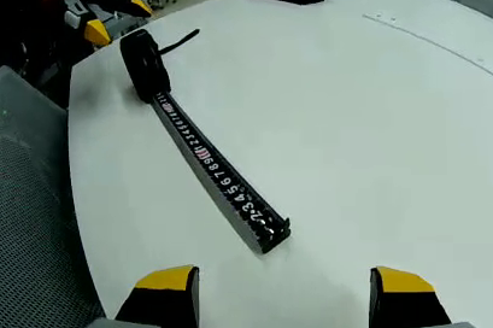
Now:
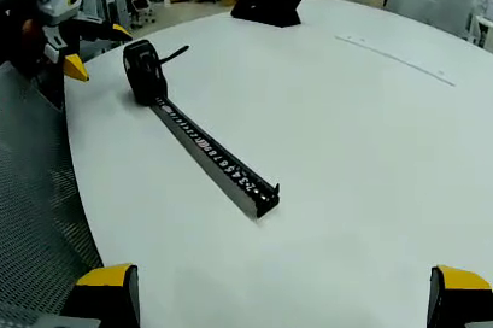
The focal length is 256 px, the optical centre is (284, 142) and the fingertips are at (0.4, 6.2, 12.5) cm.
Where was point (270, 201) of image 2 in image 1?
[278, 235]
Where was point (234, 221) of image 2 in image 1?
[236, 255]
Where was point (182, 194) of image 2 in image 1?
[179, 217]
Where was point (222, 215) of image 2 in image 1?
[222, 247]
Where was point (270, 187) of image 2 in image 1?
[279, 218]
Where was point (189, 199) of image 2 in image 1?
[186, 224]
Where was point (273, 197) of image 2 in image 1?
[282, 230]
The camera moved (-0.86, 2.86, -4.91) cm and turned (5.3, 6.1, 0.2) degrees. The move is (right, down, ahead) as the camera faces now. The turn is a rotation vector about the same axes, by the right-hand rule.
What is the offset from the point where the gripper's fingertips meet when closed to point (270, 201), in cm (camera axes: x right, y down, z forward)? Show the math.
Same point in image 1: (278, 235)
Lens distortion: small
With the camera's turn undone = (278, 235) rotated by (-5.3, -6.1, -0.2) degrees = (250, 264)
Parallax in y = 264 − 201 = 63 px
Pixels from centre = 264 − 142 = 122 px
Depth = (focal length × move down − pixels from centre × move ahead) ÷ parallax = (256 × 2.86 − 122 × (-4.91)) ÷ 63 = (732.16 − (-599.02)) ÷ 63 = 1331.18 ÷ 63 = 21.1 cm
Right of the camera = (x − centre x) × depth ÷ focal length = (270 − 284) × 21.1 ÷ 256 = -1.2 cm
Down from the camera = (y − centre y) × depth ÷ focal length = (201 − 142) × 21.1 ÷ 256 = 4.9 cm
Offset = (right, down, depth) − fingertips = (-1.2, 4.9, 21.1) − (0.4, 6.2, 12.5) = (-1.6, -1.3, 8.6) cm
Between the fingers? no
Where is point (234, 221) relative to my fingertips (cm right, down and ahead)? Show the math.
Same point in image 1: (236, 255)
Lens distortion: too large to triangulate
Depth by eye ≈ 20.2 cm
Right of the camera ≈ -4.1 cm
Down from the camera ≈ 6.5 cm
Offset = (right, down, depth) − fingertips = (-4.1, 6.5, 20.2) − (0.4, 6.2, 12.5) = (-4.5, 0.3, 7.7) cm
Between the fingers? no
